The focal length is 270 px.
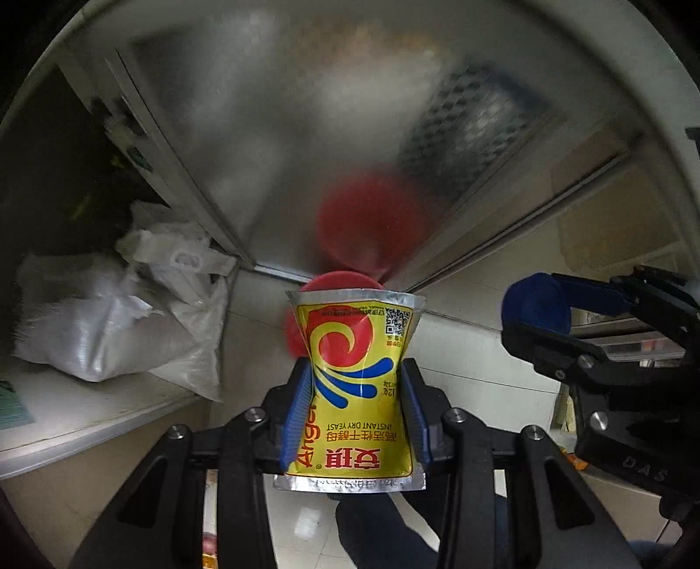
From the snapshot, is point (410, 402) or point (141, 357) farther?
point (141, 357)

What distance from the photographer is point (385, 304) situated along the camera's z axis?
11.8 centimetres

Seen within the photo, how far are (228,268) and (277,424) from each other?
52.4 centimetres

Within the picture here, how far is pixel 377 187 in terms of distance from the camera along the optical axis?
0.226 m

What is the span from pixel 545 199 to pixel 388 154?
0.133m

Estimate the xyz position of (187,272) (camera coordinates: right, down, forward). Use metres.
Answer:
(-0.316, -0.043, 0.438)

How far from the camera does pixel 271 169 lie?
226 mm

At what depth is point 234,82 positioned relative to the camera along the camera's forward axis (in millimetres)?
120

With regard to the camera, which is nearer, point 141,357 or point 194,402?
point 141,357

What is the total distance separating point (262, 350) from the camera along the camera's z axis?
2.073 ft

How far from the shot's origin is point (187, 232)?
0.396m

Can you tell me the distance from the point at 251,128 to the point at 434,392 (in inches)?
8.45

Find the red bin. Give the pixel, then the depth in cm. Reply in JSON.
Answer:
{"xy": [341, 280], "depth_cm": 50.1}

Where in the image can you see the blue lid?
(536, 304)

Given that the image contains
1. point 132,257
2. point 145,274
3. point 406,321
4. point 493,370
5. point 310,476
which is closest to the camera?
point 310,476

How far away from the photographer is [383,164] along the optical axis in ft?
0.629

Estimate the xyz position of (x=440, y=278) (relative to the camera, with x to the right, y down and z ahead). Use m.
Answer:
(0.142, -0.028, 0.421)

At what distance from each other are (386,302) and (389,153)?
0.124 meters

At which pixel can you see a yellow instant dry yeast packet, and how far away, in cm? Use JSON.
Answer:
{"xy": [355, 385], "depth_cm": 10.3}

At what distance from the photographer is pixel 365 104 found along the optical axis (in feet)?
0.439
